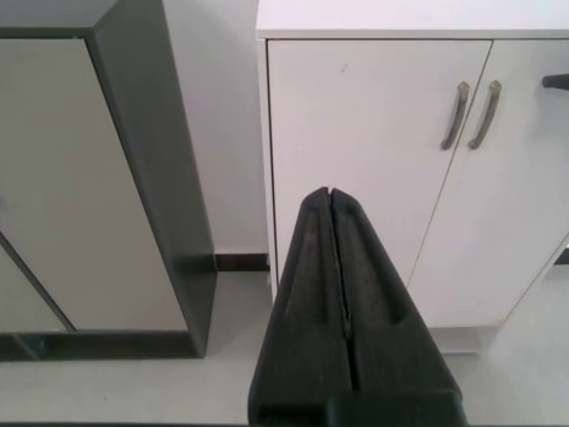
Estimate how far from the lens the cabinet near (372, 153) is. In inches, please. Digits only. 20.1
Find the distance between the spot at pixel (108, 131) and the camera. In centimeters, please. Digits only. 47.5
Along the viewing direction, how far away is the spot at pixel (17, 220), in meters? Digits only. 0.587
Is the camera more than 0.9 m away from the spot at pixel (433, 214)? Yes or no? no
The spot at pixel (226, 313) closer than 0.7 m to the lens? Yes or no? no
